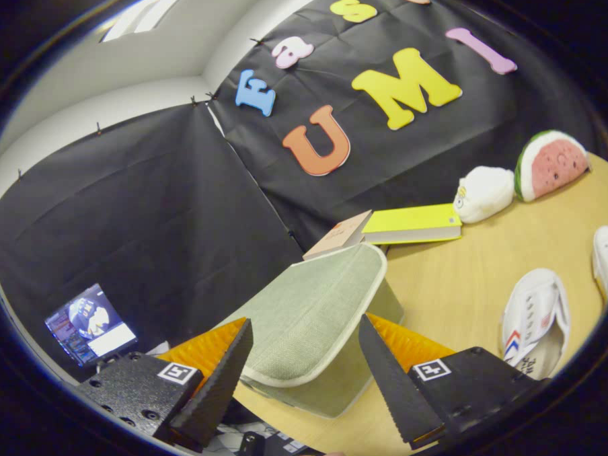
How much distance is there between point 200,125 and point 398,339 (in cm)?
150.9

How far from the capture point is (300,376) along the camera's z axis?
0.464 ft

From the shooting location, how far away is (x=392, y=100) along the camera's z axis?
622mm

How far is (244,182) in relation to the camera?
1.15m

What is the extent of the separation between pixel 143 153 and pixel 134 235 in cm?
55.2

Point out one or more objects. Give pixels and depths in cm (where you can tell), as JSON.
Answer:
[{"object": "small screen", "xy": [88, 325]}, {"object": "yellow book", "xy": [414, 224], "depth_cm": 49.6}, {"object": "pale green fabric storage box", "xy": [350, 389]}, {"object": "brown book", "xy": [340, 236], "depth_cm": 63.5}, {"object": "white plush", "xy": [483, 194], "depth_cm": 37.0}, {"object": "watermelon plush", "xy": [552, 163]}]

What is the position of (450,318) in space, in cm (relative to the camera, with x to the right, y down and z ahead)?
(21.6, 15.3, 23.6)

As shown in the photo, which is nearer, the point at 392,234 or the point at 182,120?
the point at 392,234

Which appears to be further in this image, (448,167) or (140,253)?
(140,253)

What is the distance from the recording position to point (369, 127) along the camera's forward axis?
2.412 ft

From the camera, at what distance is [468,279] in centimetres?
28.2

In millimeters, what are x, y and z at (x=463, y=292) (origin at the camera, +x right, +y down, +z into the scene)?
(259, 121, 265)

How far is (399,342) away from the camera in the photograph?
0.10 meters

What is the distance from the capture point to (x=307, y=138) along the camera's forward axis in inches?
36.44

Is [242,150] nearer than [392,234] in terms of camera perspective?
No

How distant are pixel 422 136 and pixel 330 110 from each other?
407 millimetres

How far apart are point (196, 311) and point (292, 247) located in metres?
0.63

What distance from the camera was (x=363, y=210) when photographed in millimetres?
917
